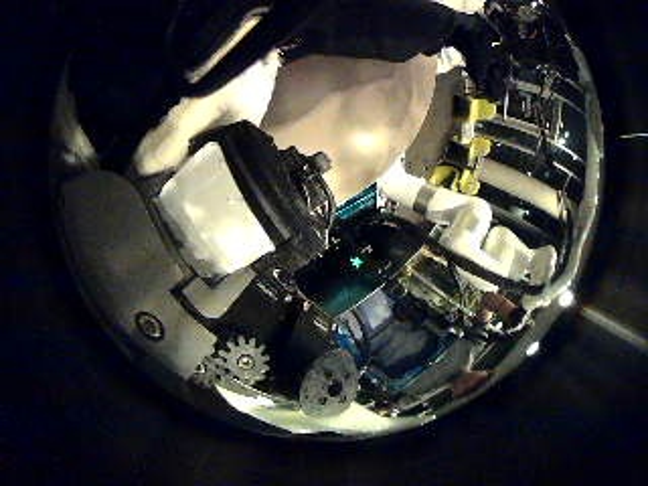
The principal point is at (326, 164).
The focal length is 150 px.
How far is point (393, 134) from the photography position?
1.113 feet

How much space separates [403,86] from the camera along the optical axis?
1.025ft

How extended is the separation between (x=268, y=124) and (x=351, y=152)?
0.158m

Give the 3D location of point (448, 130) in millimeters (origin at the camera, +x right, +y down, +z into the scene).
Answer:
(2192, -600, 2254)

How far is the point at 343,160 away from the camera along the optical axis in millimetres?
283

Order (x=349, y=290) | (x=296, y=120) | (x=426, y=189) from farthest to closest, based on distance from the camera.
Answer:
(x=426, y=189) → (x=349, y=290) → (x=296, y=120)

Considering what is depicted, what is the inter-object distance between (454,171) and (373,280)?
9.110ft

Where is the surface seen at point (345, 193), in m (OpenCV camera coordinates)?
(0.039, 0.061, 0.312)

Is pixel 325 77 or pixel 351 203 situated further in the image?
pixel 351 203

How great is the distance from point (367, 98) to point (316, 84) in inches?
4.21

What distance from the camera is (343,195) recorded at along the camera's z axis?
0.310 meters

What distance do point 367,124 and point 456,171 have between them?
278.7 centimetres

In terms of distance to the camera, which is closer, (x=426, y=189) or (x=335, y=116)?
(x=335, y=116)

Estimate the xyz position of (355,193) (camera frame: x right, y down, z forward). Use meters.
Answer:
(0.063, 0.064, 0.328)

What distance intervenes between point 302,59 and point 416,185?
0.399 metres

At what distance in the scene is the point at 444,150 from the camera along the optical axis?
7.770 feet

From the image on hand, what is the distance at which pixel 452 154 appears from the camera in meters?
2.547

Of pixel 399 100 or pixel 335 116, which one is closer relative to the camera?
pixel 335 116

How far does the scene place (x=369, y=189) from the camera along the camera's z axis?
0.450 metres

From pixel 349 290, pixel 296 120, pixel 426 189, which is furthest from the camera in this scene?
pixel 426 189

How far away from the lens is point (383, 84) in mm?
279

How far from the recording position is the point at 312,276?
0.362m

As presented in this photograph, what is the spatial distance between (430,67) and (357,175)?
0.403 meters
